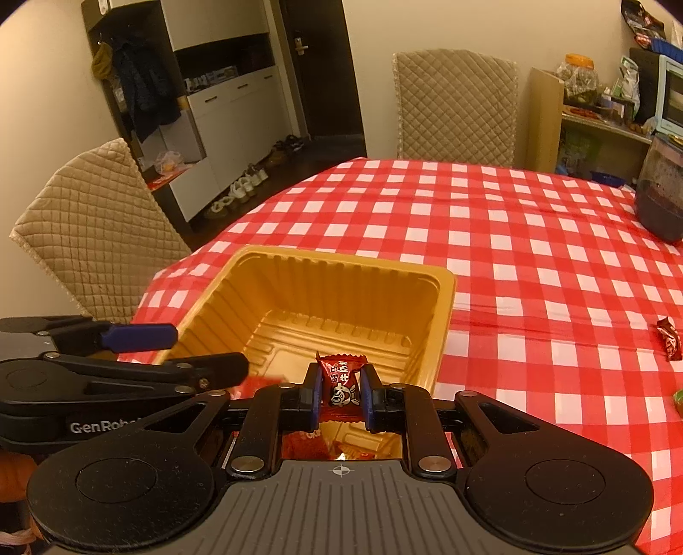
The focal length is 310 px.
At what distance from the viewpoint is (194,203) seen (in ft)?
6.560

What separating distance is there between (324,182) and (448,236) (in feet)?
0.858

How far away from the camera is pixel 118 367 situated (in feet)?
0.331

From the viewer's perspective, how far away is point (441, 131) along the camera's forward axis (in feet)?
3.210

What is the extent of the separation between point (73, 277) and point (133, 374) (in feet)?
2.501

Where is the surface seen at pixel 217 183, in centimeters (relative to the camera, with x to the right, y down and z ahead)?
(-91.5, -83.1, 216.4)

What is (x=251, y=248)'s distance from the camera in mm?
315

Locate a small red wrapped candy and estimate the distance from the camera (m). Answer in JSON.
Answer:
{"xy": [344, 381], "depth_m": 0.128}

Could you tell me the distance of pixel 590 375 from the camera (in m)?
0.218

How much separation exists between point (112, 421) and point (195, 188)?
2.250 meters

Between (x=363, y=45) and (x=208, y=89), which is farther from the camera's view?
(x=208, y=89)

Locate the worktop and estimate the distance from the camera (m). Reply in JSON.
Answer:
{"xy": [534, 256], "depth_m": 0.335}

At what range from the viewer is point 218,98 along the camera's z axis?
6.313ft

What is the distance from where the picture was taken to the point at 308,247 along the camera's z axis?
416mm

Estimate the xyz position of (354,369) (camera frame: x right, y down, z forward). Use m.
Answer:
(0.006, 0.031, 0.131)

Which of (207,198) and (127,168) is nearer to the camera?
(127,168)

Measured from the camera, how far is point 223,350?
0.947 feet

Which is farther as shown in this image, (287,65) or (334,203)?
(287,65)

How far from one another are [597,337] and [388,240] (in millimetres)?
274
